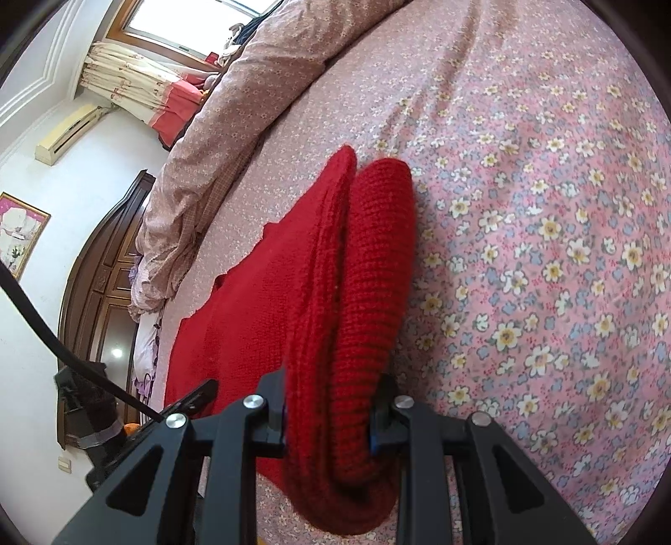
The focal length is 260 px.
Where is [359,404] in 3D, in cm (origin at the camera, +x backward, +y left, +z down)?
(-7.8, -1.2, 3.9)

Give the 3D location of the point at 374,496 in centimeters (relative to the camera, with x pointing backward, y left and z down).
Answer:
(-7.6, -2.0, 8.4)

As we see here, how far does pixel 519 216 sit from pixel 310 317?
0.340 ft

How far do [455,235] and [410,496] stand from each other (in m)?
0.113

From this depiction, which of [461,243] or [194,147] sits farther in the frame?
[194,147]

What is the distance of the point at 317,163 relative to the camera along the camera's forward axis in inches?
10.33

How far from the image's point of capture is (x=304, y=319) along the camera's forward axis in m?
0.092

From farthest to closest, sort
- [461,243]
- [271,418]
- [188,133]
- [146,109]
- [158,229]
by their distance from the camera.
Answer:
[146,109] → [158,229] → [188,133] → [461,243] → [271,418]

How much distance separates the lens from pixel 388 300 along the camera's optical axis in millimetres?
91

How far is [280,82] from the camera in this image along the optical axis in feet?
1.205

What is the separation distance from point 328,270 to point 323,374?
39 mm

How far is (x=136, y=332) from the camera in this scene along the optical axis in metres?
1.158

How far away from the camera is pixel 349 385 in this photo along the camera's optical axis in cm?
8.1

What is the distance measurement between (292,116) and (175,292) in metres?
0.663

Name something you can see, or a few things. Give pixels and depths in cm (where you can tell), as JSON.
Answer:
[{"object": "dark wooden headboard", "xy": [105, 272], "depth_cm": 122.2}, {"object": "wall air conditioner", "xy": [67, 129]}]

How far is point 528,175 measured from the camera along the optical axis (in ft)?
0.284

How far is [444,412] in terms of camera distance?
0.095 meters

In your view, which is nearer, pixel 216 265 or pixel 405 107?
pixel 405 107
